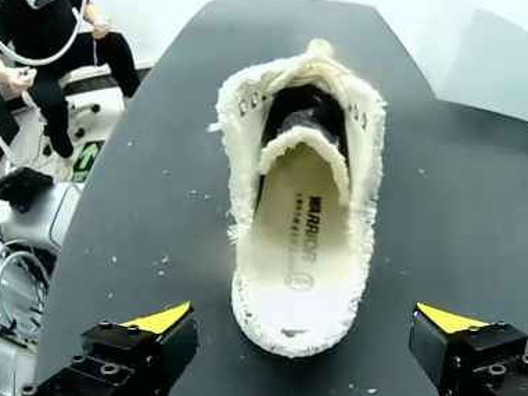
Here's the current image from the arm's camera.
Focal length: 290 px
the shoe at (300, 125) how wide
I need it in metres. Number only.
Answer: 0.075
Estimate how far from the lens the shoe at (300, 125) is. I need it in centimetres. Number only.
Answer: 16.0
